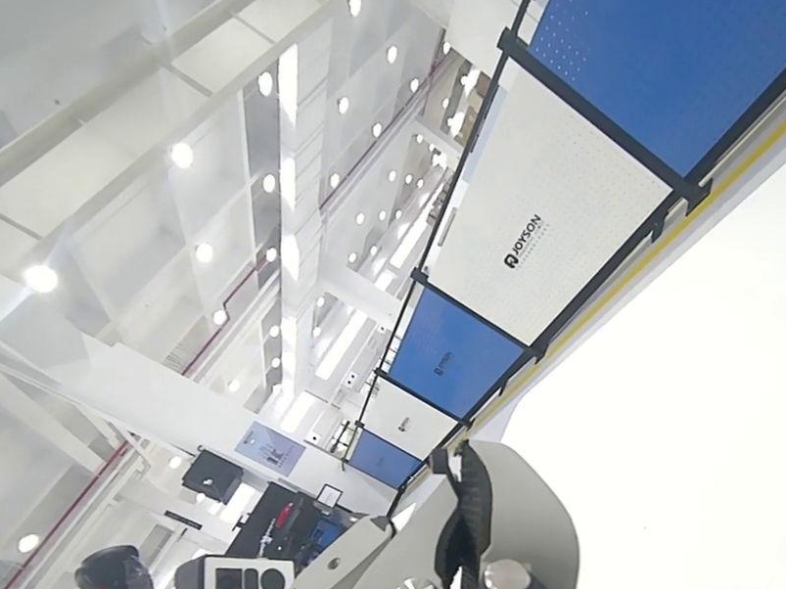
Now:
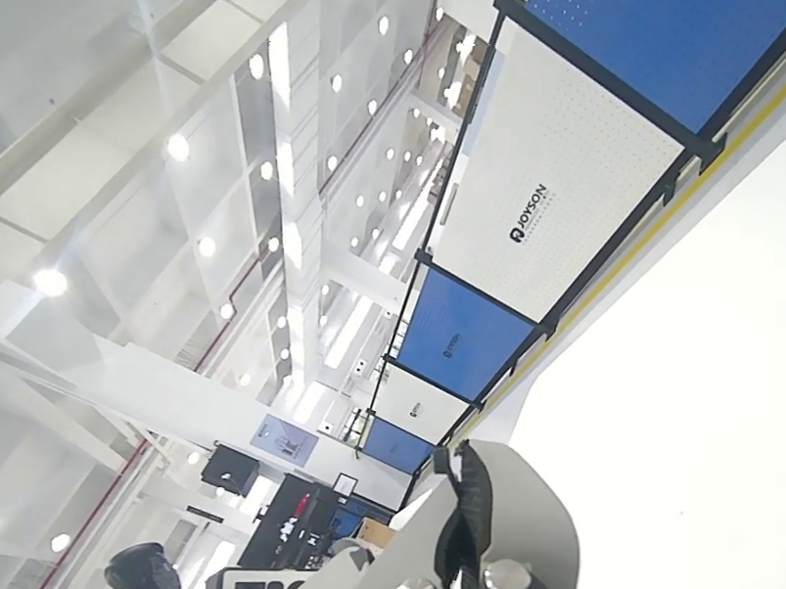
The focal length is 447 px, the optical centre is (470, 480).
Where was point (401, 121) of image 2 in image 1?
[405, 145]
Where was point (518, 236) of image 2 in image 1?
[512, 262]
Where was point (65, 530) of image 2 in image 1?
[34, 531]
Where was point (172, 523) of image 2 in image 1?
[148, 528]
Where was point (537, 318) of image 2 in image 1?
[528, 341]
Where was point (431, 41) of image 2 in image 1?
[437, 72]
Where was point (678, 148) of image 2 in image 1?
[667, 189]
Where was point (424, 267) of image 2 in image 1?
[419, 286]
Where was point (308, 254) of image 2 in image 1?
[305, 267]
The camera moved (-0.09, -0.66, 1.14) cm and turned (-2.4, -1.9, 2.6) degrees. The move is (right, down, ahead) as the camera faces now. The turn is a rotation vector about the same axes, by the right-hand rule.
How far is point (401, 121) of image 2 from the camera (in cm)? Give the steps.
Match in image 1: (405, 145)
Lens distortion: small
With the camera's turn undone = (405, 145) rotated by (2.4, 1.9, -2.6) degrees = (402, 120)
Parallax in x = 402 − 401 = 1 px, too small to triangulate
Depth ≈ 585.5 cm
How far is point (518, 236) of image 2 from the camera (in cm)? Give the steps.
Match in image 1: (512, 262)
Lens distortion: small
With the camera's turn undone = (512, 262) rotated by (2.4, 1.9, -2.6) degrees = (517, 235)
Parallax in x = 517 − 518 = -1 px, too small to triangulate
Depth ≈ 253.7 cm
